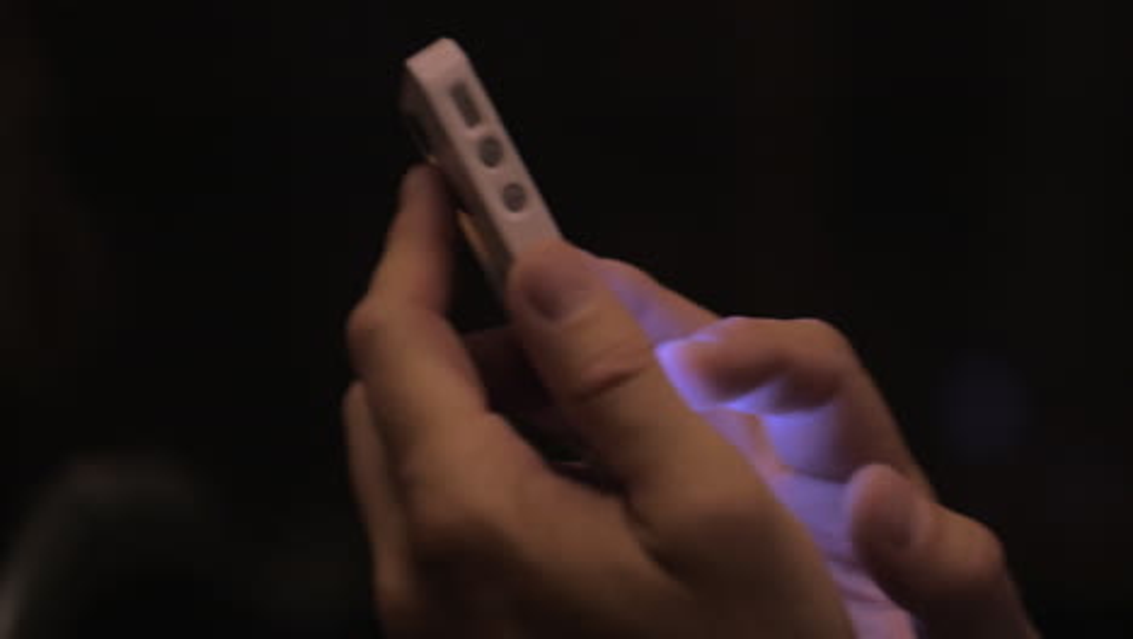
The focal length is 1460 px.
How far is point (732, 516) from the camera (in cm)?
26.6
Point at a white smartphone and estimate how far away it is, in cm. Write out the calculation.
Position in the image: (473, 158)
Opposite edges: (422, 49), (519, 252)
Size in the image = √((519 − 422)² + (252 − 49)²) = 225 px
True size ≈ 4.6 cm
Distance from the camera = focal length × true size / size in the image = 1460 × 4.6 / 225 = 29.8 cm
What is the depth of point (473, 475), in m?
0.276
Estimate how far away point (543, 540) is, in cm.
27.2
